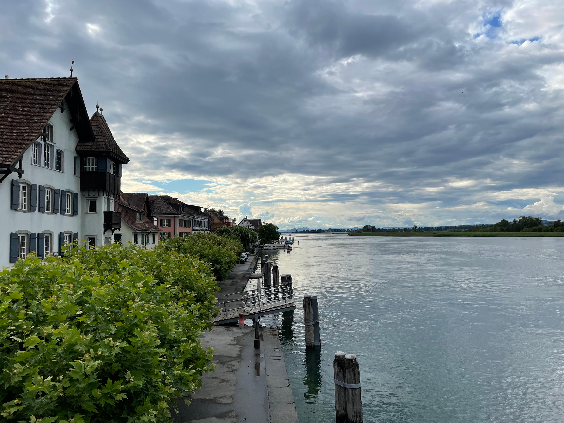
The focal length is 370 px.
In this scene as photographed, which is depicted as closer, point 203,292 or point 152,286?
point 152,286

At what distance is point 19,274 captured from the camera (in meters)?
7.30

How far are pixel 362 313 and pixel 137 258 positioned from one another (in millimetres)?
23338

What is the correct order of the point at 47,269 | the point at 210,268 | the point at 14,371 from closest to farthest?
1. the point at 14,371
2. the point at 47,269
3. the point at 210,268

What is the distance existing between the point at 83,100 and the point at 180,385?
26.8 metres

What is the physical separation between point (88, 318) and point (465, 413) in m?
15.4

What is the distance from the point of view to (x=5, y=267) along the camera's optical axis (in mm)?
7855

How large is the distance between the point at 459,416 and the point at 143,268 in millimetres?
13554

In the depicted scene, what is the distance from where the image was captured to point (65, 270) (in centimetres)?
830

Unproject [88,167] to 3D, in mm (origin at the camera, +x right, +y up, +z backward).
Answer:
(-15784, 3580, -30281)

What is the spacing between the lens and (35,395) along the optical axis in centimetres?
486

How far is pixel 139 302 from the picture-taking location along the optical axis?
6855mm

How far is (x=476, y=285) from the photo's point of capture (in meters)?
46.1

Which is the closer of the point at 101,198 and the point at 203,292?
the point at 203,292

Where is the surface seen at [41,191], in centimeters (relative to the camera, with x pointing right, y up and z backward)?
(-1554, 132, -2405)

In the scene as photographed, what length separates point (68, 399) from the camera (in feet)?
16.8

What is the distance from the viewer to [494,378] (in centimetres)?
1848

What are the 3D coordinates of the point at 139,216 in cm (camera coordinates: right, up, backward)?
(-1914, -63, -4994)

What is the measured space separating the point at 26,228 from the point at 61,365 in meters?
21.3

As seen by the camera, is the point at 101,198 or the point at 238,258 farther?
the point at 238,258

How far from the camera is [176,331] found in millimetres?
7777

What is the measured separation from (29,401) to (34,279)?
3243mm

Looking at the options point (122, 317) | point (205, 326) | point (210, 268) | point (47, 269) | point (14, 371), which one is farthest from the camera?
point (210, 268)
